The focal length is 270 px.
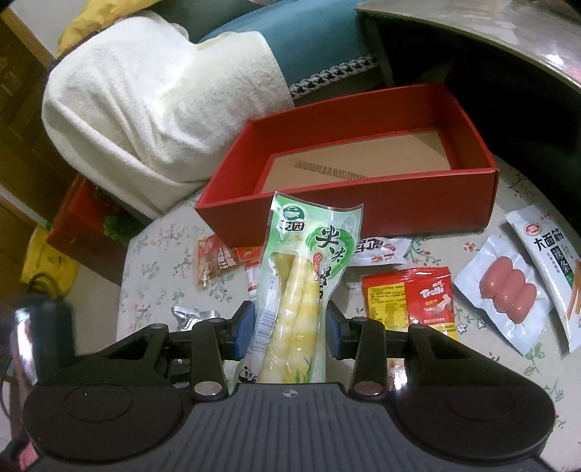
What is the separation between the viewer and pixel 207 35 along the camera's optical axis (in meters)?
0.577

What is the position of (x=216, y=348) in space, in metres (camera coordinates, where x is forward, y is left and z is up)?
(0.077, 0.022, -0.031)

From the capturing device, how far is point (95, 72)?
255mm

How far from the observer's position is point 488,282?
17.1 cm

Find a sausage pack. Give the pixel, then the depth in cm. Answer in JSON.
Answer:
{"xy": [508, 291], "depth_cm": 15.8}

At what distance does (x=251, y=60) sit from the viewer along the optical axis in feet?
1.013

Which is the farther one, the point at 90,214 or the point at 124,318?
the point at 90,214

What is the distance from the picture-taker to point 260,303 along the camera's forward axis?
0.136 m

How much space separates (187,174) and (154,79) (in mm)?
184

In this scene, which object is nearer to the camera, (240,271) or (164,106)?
(240,271)

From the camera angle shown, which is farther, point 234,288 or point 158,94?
point 158,94

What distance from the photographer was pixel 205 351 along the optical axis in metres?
0.074

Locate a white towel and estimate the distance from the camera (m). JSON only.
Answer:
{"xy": [145, 109], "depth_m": 0.326}

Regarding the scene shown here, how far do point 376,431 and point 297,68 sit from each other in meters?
0.402

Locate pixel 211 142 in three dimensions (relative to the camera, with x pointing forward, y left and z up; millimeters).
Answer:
(363, 114, 151)

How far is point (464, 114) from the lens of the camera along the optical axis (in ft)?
0.652

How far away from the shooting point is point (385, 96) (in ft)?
0.944

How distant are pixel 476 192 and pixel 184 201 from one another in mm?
428

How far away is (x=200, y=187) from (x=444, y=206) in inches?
14.81

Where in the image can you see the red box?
(368, 214)
